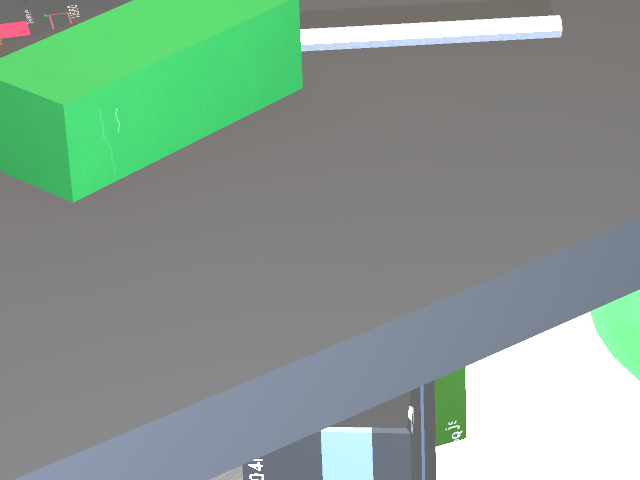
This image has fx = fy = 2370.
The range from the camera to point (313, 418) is 0.422 m.
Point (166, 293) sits 0.436 m from the camera.
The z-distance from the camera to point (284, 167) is 0.479 m.
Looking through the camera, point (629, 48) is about 0.523 m away.
